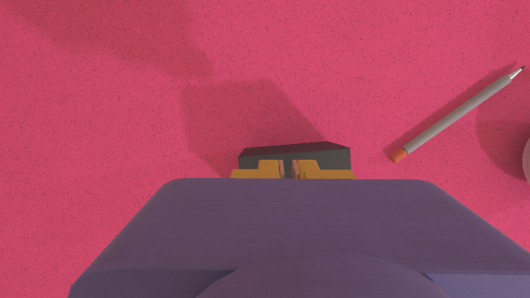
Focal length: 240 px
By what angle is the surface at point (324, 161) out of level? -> approx. 0°
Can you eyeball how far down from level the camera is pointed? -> approx. 84°
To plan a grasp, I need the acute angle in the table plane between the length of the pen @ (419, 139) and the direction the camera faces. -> approx. 57°
